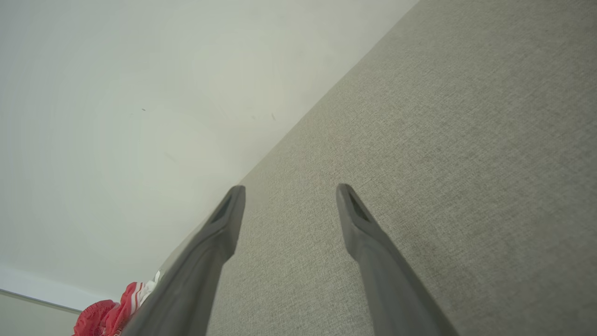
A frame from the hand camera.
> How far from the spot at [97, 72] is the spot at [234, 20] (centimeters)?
About 32.7 cm apart.
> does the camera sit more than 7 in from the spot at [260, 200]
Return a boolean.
true
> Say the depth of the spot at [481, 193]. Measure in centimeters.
Estimated at 13.2 cm.
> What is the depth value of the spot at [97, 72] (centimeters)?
Looks like 48.2 cm.
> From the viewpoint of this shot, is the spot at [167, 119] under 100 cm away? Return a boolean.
true
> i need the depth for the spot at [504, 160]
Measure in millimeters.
Maybe 131 mm.
